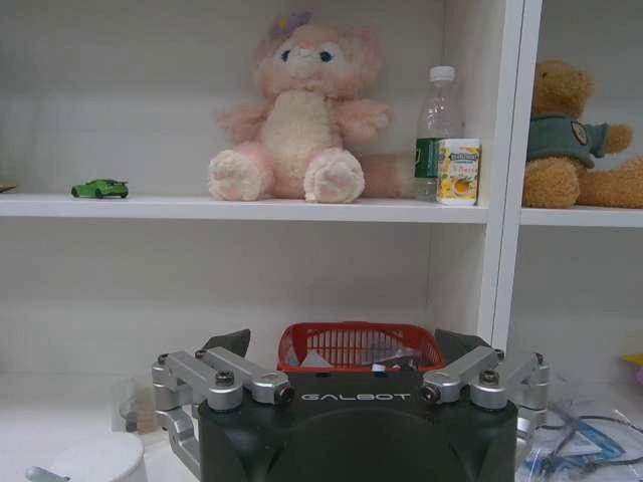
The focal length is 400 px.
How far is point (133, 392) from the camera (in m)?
0.671
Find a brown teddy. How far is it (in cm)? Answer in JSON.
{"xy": [580, 128], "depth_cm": 56.3}
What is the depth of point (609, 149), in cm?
58.3
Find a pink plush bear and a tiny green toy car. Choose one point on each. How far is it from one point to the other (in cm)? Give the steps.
Pink plush bear: pixel (299, 111), depth ≈ 54.7 cm
Tiny green toy car: pixel (98, 187), depth ≈ 50.6 cm
Difference in the image plane ≈ 27.8 cm
Depth difference = 54.7 - 50.6 = 4.1 cm
Distance = √(difference in the image plane² + depth difference²) = √(27.8² + 4.1²) = 28.1 cm
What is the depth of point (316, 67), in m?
0.545
